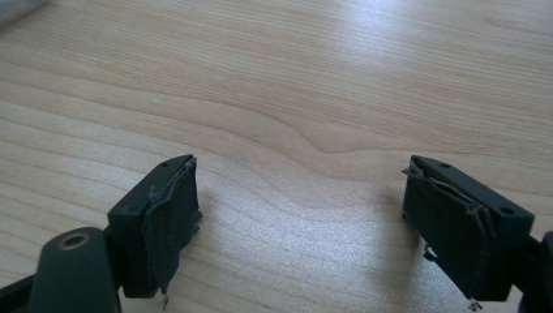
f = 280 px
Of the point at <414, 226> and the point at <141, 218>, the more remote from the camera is the point at <414, 226>.
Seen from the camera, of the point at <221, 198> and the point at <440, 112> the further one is the point at <440, 112>.
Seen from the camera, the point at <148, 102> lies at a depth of 156 millimeters.
